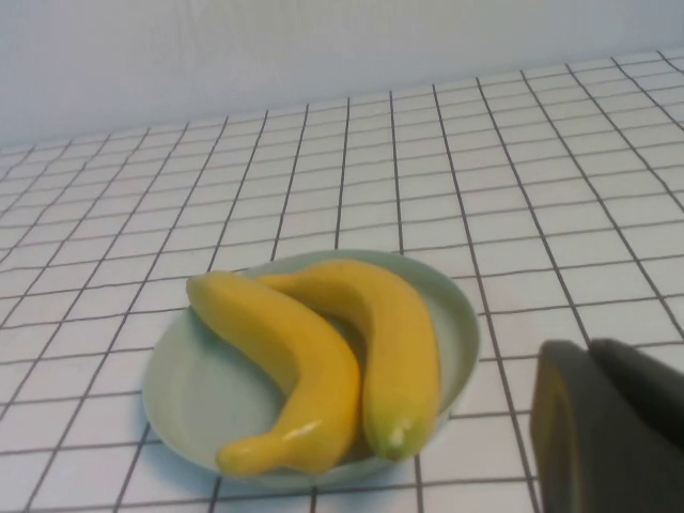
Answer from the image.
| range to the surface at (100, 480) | 336 millimetres |
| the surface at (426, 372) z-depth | 297 millimetres |
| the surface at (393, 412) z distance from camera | 274 millimetres |
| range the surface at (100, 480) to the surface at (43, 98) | 572 millimetres |
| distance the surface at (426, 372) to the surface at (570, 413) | 207 millimetres |
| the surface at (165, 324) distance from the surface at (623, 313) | 290 millimetres |
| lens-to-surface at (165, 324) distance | 440 millimetres |
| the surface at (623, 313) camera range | 379 millimetres |
